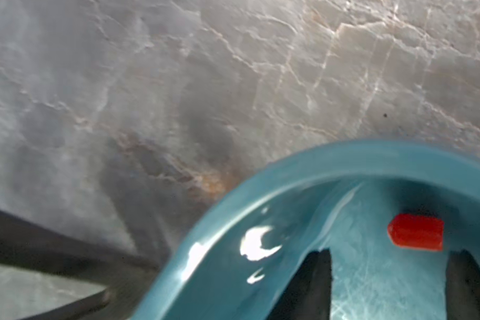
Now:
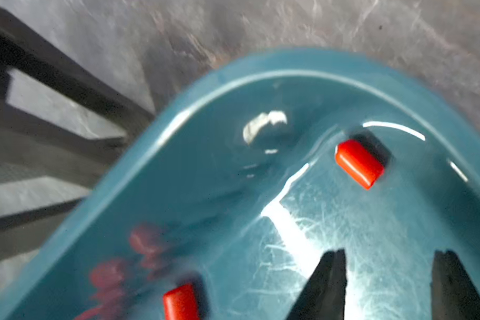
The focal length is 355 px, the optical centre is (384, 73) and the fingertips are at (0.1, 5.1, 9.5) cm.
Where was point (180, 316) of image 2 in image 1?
out of view
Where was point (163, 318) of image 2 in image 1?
out of view
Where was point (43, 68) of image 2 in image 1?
out of view
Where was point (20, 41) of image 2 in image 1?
out of view
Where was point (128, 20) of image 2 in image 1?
[86, 149]
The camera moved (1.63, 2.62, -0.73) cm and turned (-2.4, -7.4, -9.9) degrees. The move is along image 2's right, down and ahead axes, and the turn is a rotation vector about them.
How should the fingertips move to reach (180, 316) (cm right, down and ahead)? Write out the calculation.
Same point in image 1: out of view, so can't triangulate
Depth by eye ≈ 13.8 cm
Right of the camera ≈ -8.0 cm
Down from the camera ≈ 8.8 cm
Offset = (right, down, depth) - fingertips = (-8.0, 8.8, 13.8) - (0.1, 5.1, 9.5) = (-8.1, 3.7, 4.3) cm
Would closing now pinch that exact spot? no
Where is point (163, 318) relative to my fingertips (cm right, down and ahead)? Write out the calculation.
Same point in image 1: out of view, so can't triangulate
Depth by eye ≈ 14.5 cm
Right of the camera ≈ -9.1 cm
Down from the camera ≈ 9.4 cm
Offset = (right, down, depth) - fingertips = (-9.1, 9.4, 14.5) - (0.1, 5.1, 9.5) = (-9.2, 4.3, 5.0) cm
Would closing now pinch that exact spot? no
